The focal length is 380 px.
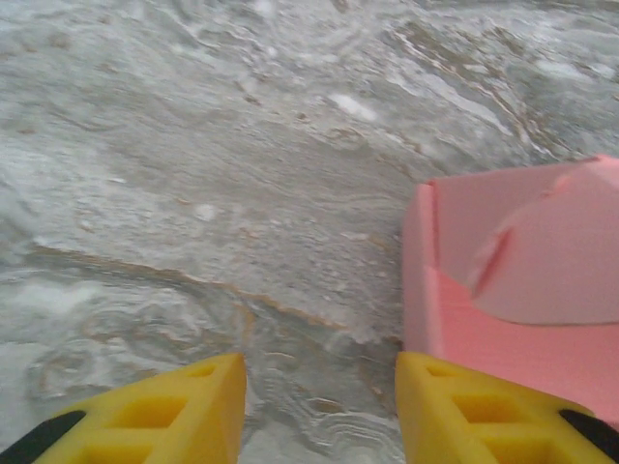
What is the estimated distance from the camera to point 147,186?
21.0 cm

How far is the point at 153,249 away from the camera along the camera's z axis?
0.637ft

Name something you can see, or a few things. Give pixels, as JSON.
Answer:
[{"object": "box", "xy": [513, 289]}]

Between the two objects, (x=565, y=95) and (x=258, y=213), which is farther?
(x=565, y=95)

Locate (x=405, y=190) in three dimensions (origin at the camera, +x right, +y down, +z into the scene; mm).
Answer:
(52, -24, 218)

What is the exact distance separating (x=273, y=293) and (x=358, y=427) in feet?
0.24

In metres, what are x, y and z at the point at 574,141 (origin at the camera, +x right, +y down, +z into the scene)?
(0.167, -0.058, 0.241)

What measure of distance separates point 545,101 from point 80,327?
12.09 inches

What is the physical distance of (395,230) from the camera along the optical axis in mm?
207

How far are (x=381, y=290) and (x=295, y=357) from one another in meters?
0.05

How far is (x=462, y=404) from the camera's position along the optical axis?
6.9 centimetres

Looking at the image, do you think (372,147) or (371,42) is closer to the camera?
(372,147)

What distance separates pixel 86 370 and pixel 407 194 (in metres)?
0.18

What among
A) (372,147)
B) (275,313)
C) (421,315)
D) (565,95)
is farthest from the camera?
(565,95)

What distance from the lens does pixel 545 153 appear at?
0.772 ft

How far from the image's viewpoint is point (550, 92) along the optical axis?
258 millimetres

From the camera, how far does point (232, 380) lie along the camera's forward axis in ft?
0.27

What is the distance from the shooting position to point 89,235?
19.5cm
